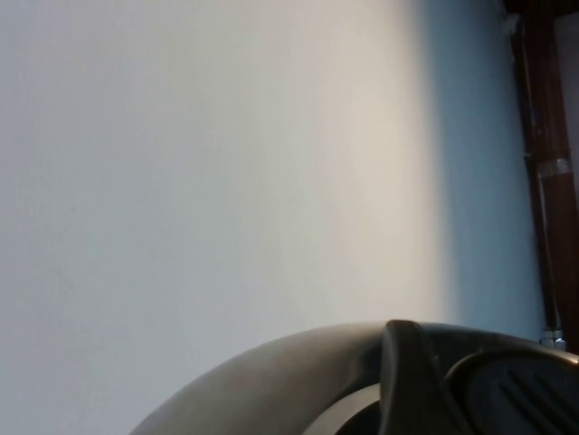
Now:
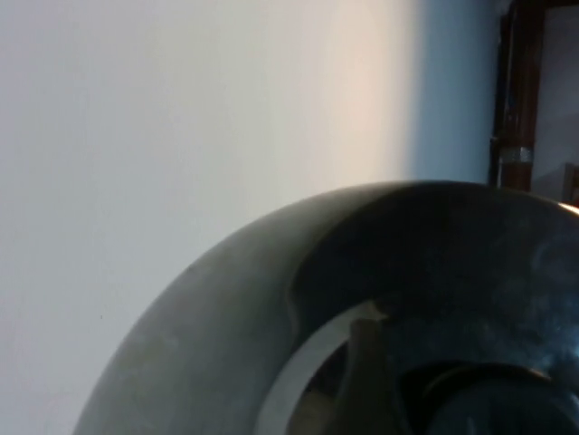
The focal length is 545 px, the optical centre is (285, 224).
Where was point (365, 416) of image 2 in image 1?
on the gripper
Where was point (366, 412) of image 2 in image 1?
on the gripper
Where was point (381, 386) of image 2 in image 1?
on the gripper
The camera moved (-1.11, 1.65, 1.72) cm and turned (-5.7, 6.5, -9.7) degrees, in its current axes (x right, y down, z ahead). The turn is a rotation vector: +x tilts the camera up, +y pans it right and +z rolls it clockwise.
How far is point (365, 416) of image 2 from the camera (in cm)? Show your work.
In image 1: it moves with the camera, so can't triangulate
Estimated depth ≈ 7.6 cm
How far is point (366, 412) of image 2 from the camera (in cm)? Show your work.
In image 1: it moves with the camera, so can't triangulate
Estimated depth ≈ 7.8 cm
